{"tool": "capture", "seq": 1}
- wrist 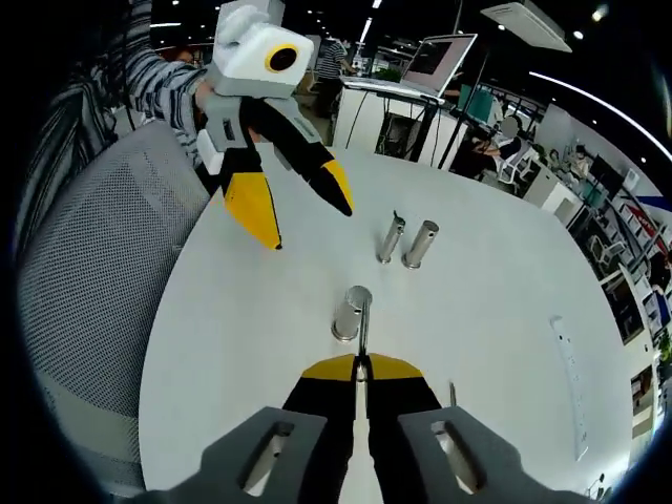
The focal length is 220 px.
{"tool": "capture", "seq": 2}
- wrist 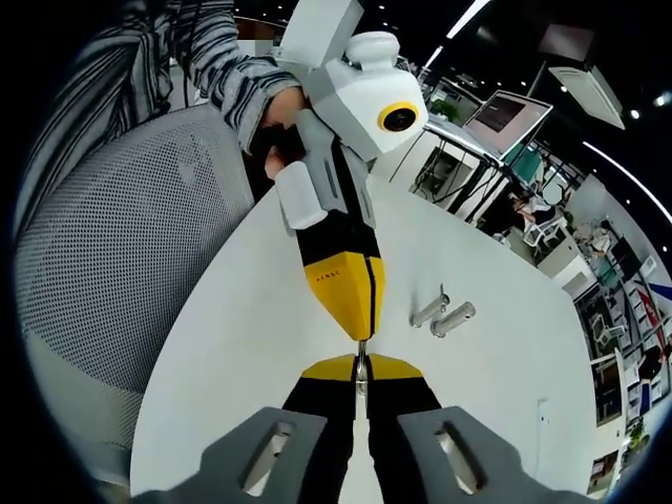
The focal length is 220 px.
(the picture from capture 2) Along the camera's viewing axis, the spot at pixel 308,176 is 9.8 cm out.
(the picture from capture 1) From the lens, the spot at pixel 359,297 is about 15.6 cm away.
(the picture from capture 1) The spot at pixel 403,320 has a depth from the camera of 22.2 cm.
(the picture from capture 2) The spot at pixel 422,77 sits 310.5 cm from the camera.
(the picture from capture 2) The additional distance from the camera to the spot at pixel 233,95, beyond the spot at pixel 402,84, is 3.1 cm.
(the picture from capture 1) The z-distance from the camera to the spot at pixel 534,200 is 233.6 cm.
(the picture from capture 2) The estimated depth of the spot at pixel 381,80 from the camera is 9.4 cm.
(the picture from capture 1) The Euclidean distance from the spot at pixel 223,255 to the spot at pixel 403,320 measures 21.5 cm.
